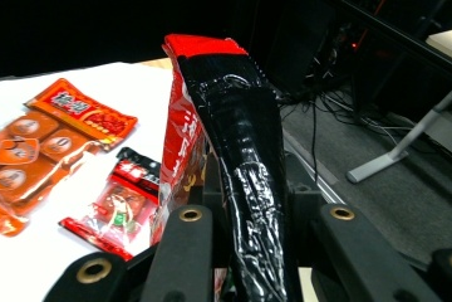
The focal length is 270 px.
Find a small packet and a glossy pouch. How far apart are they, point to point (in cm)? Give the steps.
Small packet: pixel (112, 220), depth ~ 36.6 cm
Glossy pouch: pixel (240, 141), depth ~ 8.4 cm
Difference in the image plane ~ 18.4 cm
Depth difference = 36.6 - 8.4 = 28.2 cm
Total distance = sqrt(difference in the image plane**2 + depth difference**2) = sqrt(18.4**2 + 28.2**2) = 33.7 cm
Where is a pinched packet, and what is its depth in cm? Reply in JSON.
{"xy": [30, 151], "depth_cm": 40.7}
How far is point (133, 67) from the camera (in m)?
0.623
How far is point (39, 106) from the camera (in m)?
0.479
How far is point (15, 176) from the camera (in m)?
0.375
